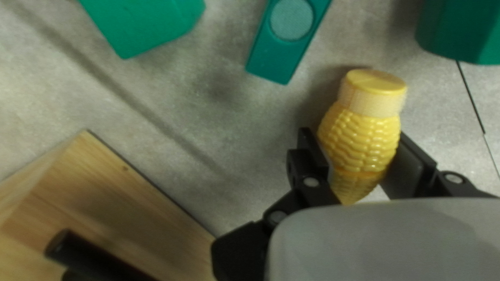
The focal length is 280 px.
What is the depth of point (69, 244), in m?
0.112
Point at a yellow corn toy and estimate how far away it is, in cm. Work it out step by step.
Position in the image: (360, 126)
Endpoints: (323, 117), (395, 152)
Span in the image = √((395 − 323)² + (152 − 117)²) = 80 px
Physical span ≈ 3.6 cm
Depth = focal length × physical span / span in the image = 280 × 3.6 / 80 = 12.6 cm
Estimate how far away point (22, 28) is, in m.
0.138
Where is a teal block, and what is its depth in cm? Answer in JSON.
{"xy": [139, 23], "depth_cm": 9.8}
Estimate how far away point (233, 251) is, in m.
0.095
